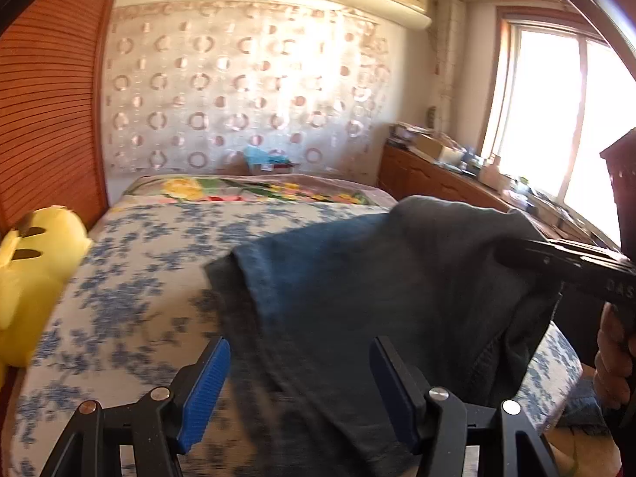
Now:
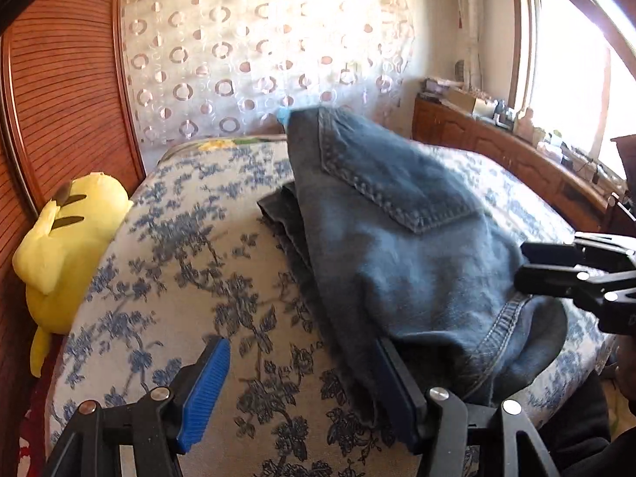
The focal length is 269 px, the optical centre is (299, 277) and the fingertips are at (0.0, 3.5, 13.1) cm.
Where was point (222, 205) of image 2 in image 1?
[161, 279]
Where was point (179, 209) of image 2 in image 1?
[121, 277]
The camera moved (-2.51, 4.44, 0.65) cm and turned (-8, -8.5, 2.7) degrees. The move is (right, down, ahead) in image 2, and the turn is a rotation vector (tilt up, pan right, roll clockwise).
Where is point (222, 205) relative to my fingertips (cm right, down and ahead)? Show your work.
Match in image 1: (161, 279)
Lens distortion: too large to triangulate
Estimated depth ≈ 25.9 cm
Right of the camera ≈ -7.8 cm
Down from the camera ≈ -7.3 cm
Offset = (right, down, depth) - fingertips = (-7.8, -7.3, 25.9) - (0.0, 3.5, 13.1) = (-7.8, -10.8, 12.8) cm
Between the fingers? no
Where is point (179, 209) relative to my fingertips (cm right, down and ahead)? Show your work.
Match in image 1: (121, 277)
Lens distortion: too large to triangulate
Estimated depth ≈ 25.7 cm
Right of the camera ≈ -12.7 cm
Down from the camera ≈ -7.1 cm
Offset = (right, down, depth) - fingertips = (-12.7, -7.1, 25.7) - (0.0, 3.5, 13.1) = (-12.7, -10.6, 12.6) cm
Between the fingers? no
